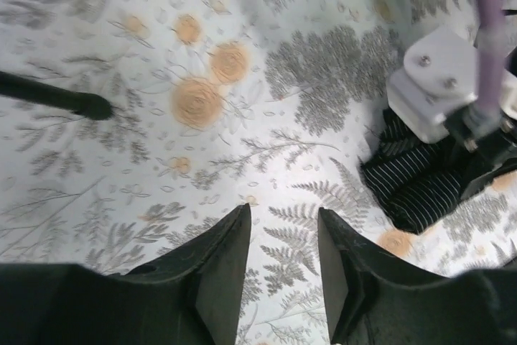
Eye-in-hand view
> Is the underwear near x=419, y=190 located at the right of the gripper, in this picture?
Yes.
> gripper to the tripod near x=46, y=93: go left or go right?
left
> How far does the hand have to reach forward to get level with the underwear near x=419, y=190, in centimetres?
8.9
> Could you estimate how far the tripod near x=46, y=93 is from the camera, in centimetres?
18.0
